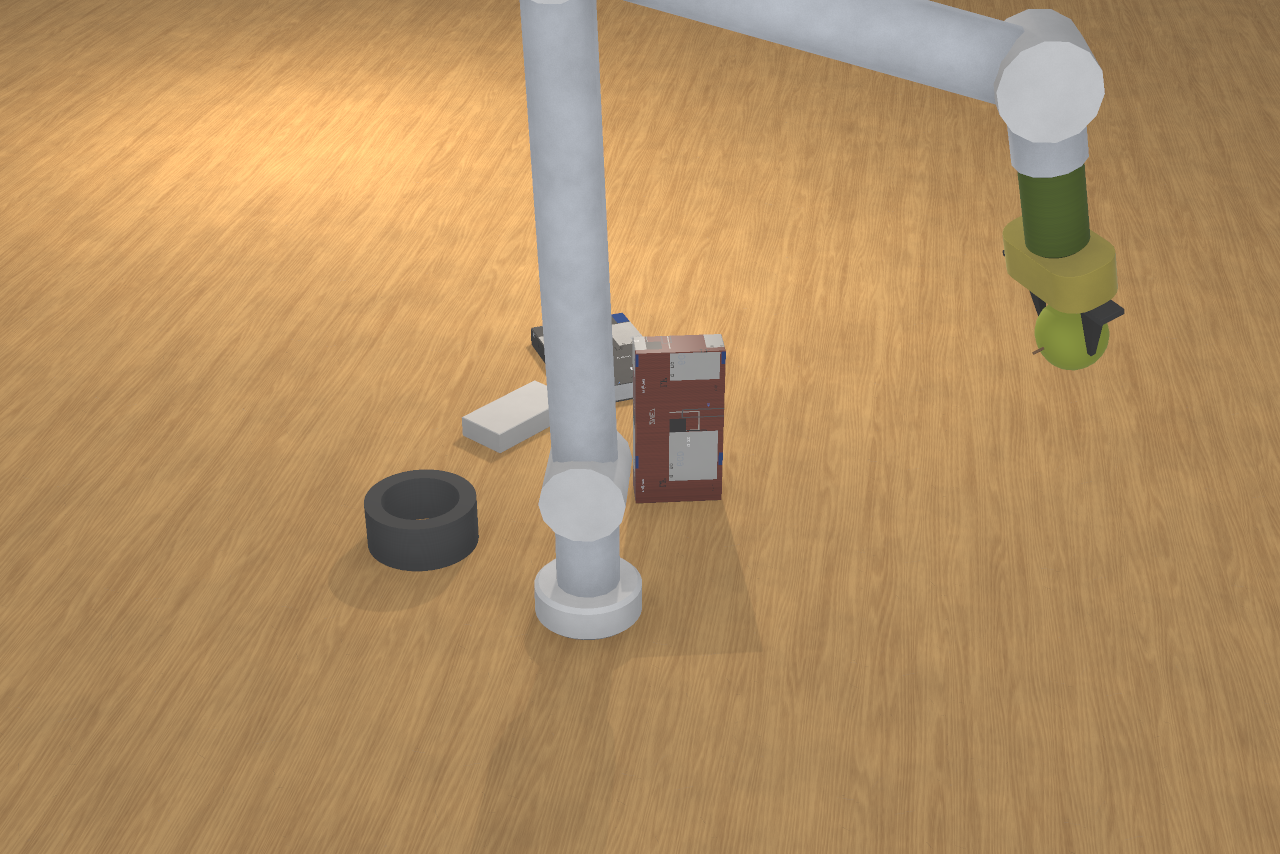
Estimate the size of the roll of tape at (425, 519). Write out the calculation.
Physical span: about 10.5 cm
Endpoints: (366, 523), (477, 516)
Span in pixels = sqrt((477 - 366)^2 + (523 - 516)^2) = 111 px
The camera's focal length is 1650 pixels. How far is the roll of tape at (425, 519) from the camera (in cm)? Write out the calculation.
Distance from the camera = focal length * physical span / span in pixels = 1650 * 10.5 / 111 = 156.1 cm
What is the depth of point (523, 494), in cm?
169.7
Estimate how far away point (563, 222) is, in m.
1.30
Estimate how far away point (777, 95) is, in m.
2.79
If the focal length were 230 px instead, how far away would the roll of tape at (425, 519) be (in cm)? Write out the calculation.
Distance from the camera = focal length * physical span / span in pixels = 230 * 10.5 / 111 = 21.8 cm
